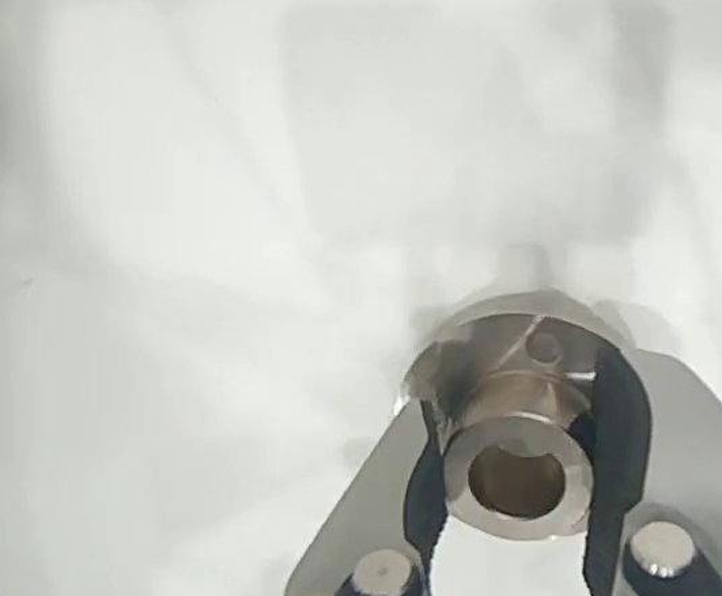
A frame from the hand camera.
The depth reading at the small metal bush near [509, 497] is 120 millimeters.
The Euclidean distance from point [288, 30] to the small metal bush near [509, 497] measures 92 millimeters.
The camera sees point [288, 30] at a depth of 127 millimeters.
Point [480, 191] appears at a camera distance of 128 millimeters.
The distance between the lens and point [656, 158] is 116 millimeters.
